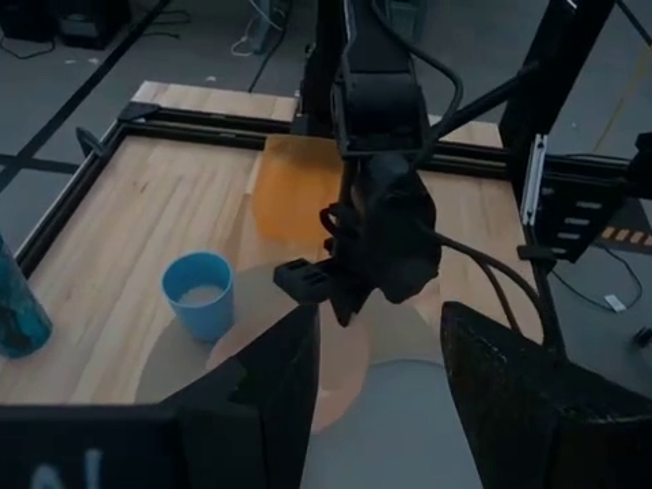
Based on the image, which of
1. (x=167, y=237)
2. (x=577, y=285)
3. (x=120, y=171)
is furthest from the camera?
(x=577, y=285)

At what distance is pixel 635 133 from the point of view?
2.48m

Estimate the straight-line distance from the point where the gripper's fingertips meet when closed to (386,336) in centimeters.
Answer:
48.2

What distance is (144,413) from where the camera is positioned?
35mm

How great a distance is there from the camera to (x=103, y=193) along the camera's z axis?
0.73 metres

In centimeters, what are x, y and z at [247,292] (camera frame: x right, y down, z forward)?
(-10.7, 6.6, 61.2)

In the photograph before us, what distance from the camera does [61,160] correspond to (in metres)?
2.13

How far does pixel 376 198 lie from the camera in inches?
13.20

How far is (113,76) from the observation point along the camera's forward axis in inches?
104.04

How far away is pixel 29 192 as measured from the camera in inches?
77.83

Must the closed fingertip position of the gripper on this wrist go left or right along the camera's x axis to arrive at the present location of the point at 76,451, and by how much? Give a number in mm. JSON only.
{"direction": "left", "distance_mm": 35}

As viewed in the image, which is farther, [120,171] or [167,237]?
[120,171]

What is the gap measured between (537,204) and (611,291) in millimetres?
1245

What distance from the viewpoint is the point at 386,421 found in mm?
501

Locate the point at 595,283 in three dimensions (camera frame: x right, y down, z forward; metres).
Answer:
(1.090, 0.156, 1.717)

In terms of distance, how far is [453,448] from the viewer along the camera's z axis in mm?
484

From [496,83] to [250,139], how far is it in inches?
97.56

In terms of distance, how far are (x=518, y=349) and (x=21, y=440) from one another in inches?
2.80

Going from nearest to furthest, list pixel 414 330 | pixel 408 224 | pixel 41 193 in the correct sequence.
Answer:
pixel 408 224, pixel 414 330, pixel 41 193

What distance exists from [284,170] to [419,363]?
0.40 meters

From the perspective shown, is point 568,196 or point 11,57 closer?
point 568,196

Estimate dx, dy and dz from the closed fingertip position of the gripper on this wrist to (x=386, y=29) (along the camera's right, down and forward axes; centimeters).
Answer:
(3.8, -20.9, 27.5)

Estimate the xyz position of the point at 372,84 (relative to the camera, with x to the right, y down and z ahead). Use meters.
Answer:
(0.039, -0.132, 0.362)

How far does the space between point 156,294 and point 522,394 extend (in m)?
0.60

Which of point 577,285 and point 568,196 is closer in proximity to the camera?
point 568,196

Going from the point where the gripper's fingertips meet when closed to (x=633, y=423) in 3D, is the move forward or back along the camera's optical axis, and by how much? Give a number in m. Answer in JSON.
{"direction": "back", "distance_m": 0.063}

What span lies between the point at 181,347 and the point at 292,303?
15.1 cm
